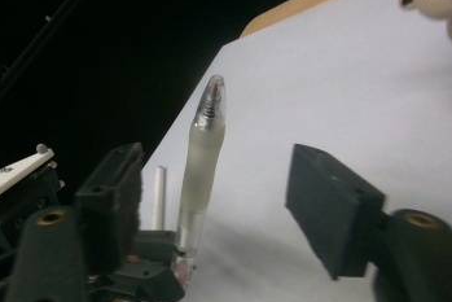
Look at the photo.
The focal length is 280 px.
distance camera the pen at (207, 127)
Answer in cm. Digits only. 9.0
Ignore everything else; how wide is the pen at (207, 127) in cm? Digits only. 1.1
